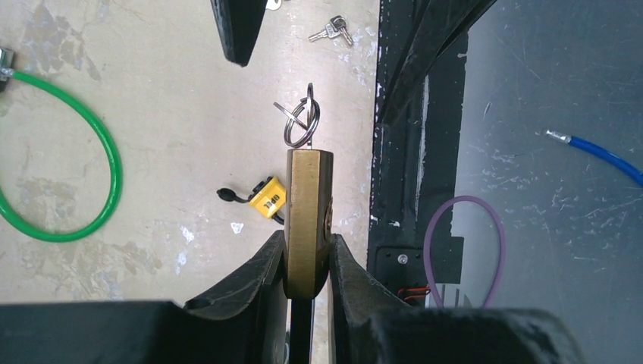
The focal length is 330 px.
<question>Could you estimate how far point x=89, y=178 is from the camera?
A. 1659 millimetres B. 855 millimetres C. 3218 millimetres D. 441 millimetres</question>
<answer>D.</answer>
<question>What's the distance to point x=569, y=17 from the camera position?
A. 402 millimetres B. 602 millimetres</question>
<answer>A.</answer>
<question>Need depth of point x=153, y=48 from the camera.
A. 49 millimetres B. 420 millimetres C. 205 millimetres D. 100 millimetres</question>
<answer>B.</answer>
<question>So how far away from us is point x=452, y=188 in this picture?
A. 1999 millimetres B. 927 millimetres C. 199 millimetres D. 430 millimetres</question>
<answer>D.</answer>
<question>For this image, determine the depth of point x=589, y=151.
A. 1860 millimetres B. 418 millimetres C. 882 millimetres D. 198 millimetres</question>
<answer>B.</answer>
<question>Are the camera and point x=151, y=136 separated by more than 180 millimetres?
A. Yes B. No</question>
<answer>A.</answer>
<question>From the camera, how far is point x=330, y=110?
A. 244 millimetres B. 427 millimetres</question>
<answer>B.</answer>
